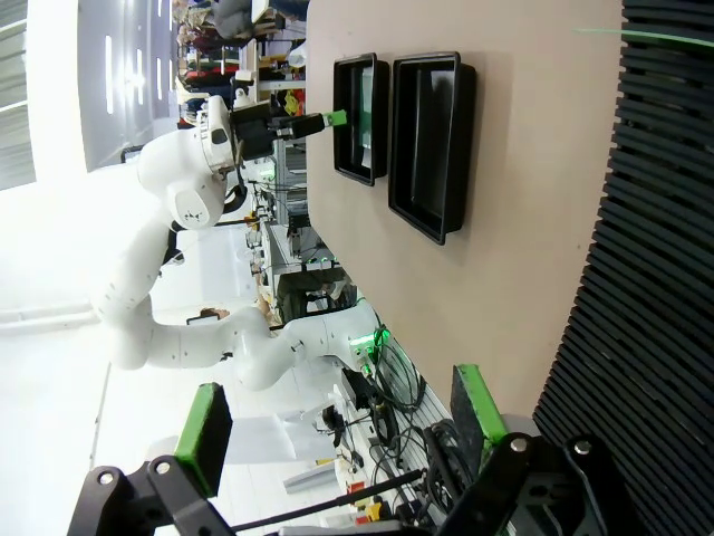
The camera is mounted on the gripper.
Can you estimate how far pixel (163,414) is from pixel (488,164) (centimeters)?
349.4 cm
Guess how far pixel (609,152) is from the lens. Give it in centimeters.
20.2 cm
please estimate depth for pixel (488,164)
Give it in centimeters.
35.1 cm
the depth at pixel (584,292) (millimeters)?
241 mm
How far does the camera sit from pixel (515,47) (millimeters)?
281 mm
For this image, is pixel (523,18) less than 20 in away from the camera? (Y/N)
Y
